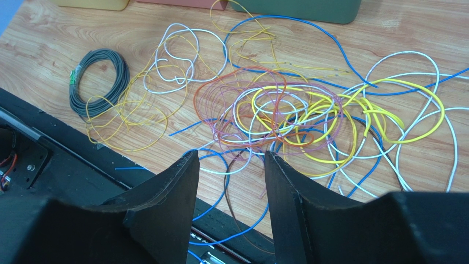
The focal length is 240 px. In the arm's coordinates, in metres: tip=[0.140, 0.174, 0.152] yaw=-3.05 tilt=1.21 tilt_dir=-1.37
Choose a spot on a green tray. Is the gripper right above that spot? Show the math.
Green tray: pixel (315, 13)
Going straight down, the gripper lands at: (264, 180)
Gap right in the image ≈ 0.078 m
Gap up in the image ≈ 0.208 m
Image right, in the arm's axes = (cos(yaw), sin(yaw)) = (cos(-3.05), sin(-3.05)) = (-0.996, -0.091)
Image up, in the arm's axes = (-sin(yaw), cos(yaw)) = (0.091, -0.996)
Move = gap right * image right + gap up * image up = 0.078 * (-0.996, -0.091) + 0.208 * (0.091, -0.996) = (-0.059, -0.214) m
Goal = tip + move = (0.140, 0.174) + (-0.059, -0.214) = (0.081, -0.040) m
Distance to move = sqrt((-0.059)^2 + (-0.214)^2) = 0.222 m
Lined up (within 0.02 m)? 0.222 >= 0.02, so no
